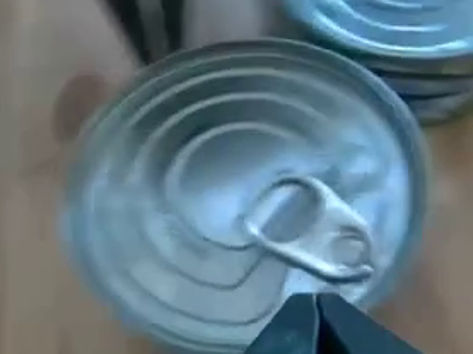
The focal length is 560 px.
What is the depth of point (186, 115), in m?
0.140
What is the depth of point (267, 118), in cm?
14.0
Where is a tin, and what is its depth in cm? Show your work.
Pixel: (248, 185)
Opposite edges: (70, 252), (418, 128)
Size in pixels = √((418 − 70)² + (252 − 128)²) = 369 px
Real size ≈ 8.5 cm
Depth = focal length × real size ÷ size in pixels = 560 × 8.5 ÷ 369 = 12.9 cm
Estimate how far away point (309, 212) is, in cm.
12.5
